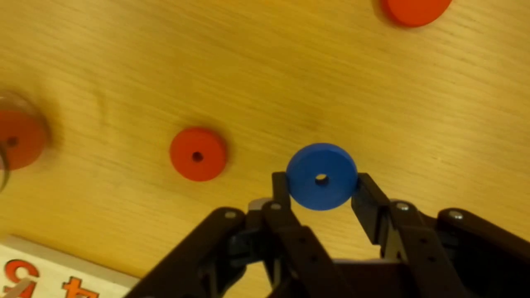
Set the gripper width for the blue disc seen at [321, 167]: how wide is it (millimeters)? Approx. 35mm.
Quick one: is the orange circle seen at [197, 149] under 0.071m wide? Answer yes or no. Yes.
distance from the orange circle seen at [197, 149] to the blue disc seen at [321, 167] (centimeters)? Approx. 8.2cm.
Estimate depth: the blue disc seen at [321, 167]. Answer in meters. Approx. 0.154m.
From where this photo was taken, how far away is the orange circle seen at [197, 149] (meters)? Approx. 0.193m.
